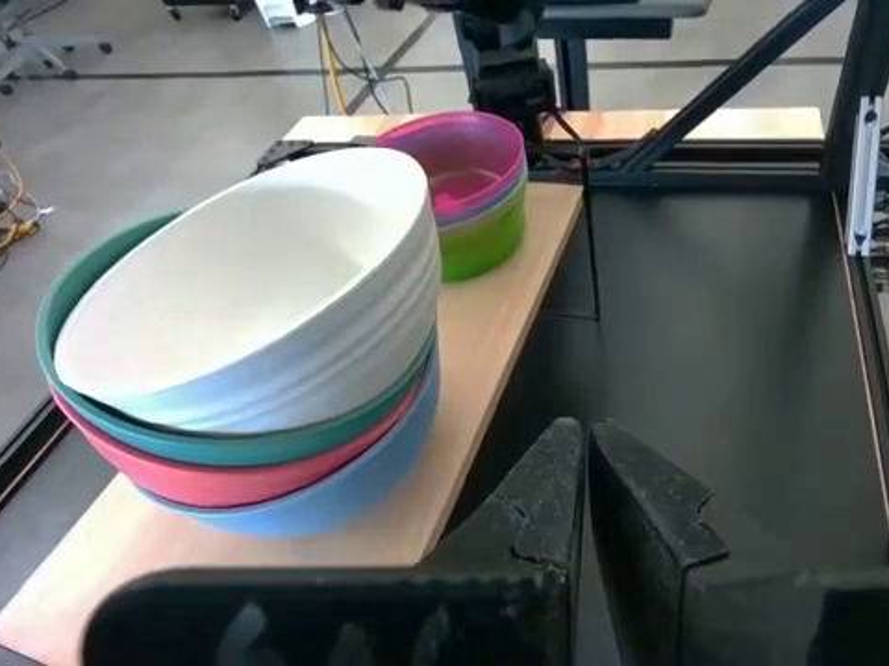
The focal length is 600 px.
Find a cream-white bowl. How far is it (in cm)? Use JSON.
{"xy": [241, 330], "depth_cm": 25.3}
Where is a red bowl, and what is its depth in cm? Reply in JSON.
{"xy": [193, 483], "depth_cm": 20.5}
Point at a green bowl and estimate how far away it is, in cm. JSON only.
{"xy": [480, 241], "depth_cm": 37.9}
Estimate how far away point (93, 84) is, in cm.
358.5
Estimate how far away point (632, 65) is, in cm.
259.0
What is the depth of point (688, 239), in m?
0.614
